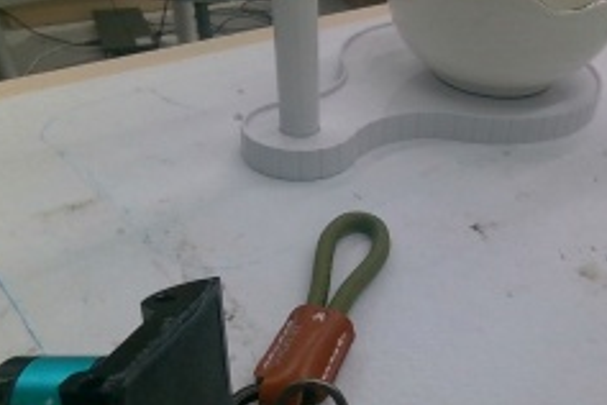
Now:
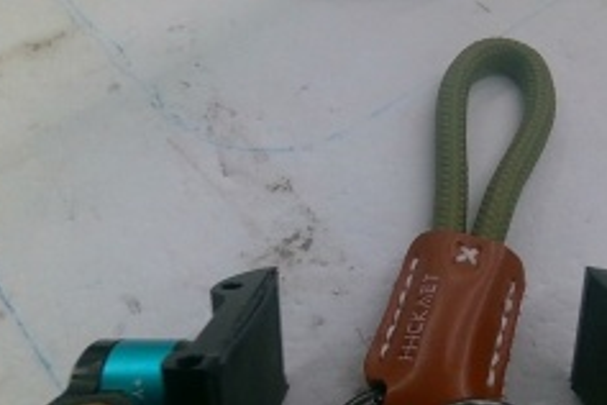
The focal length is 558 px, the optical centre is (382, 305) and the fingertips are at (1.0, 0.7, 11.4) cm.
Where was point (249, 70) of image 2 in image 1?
[207, 225]
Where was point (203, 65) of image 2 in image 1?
[178, 221]
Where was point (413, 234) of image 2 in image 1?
[292, 309]
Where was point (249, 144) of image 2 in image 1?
[202, 265]
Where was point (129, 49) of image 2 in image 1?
[132, 211]
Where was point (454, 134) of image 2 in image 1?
[324, 260]
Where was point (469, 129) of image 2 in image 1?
[336, 259]
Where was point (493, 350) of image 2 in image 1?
[327, 364]
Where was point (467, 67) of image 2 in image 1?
[337, 226]
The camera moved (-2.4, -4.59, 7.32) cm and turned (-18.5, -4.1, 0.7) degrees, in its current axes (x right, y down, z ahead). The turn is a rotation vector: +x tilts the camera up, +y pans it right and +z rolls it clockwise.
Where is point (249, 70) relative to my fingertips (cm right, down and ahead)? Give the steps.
In image 1: (207, 225)
Lens distortion: small
With the camera's turn undone = (207, 225) rotated by (18.5, 4.1, -0.7) degrees = (232, 31)
Shift in y = 31 − 70 = -39 px
Pixels from centre = 31 − 305 = -274 px
Depth = (focal length × move down − pixels from centre × move ahead) ÷ shift = (558 × (-4.59) − (-274) × 7.32) ÷ (-39) = (-2561.22 − (-2005.68)) ÷ (-39) = -555.54 ÷ (-39) = 14.2 cm
Right of the camera = (x − centre x) × depth ÷ focal length = (249 − 382) × 14.2 ÷ 558 = -3.4 cm
Down from the camera = (y − centre y) × depth ÷ focal length = (70 − 305) × 14.2 ÷ 558 = -6.0 cm
From the fingertips = (right, down, depth) − fingertips = (-3.4, -6.0, 14.2) − (1.0, 0.7, 11.4) = (-4.4, -6.7, 2.8) cm
Between the fingers? no
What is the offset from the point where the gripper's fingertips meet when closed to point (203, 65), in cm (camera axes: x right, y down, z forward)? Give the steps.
In image 1: (178, 221)
Lens distortion: small
With the camera's turn undone = (178, 221) rotated by (18.5, 4.1, -0.7) degrees = (201, 27)
Shift in y = 27 − 65 = -38 px
Pixels from centre = 27 − 305 = -278 px
Depth = (focal length × move down − pixels from centre × move ahead) ÷ shift = (558 × (-4.59) − (-278) × 7.32) ÷ (-38) = (-2561.22 − (-2034.96)) ÷ (-38) = -526.26 ÷ (-38) = 13.8 cm
Right of the camera = (x − centre x) × depth ÷ focal length = (203 − 382) × 13.8 ÷ 558 = -4.4 cm
Down from the camera = (y − centre y) × depth ÷ focal length = (65 − 305) × 13.8 ÷ 558 = -5.9 cm
From the fingertips = (right, down, depth) − fingertips = (-4.4, -5.9, 13.8) − (1.0, 0.7, 11.4) = (-5.4, -6.6, 2.4) cm
Between the fingers? no
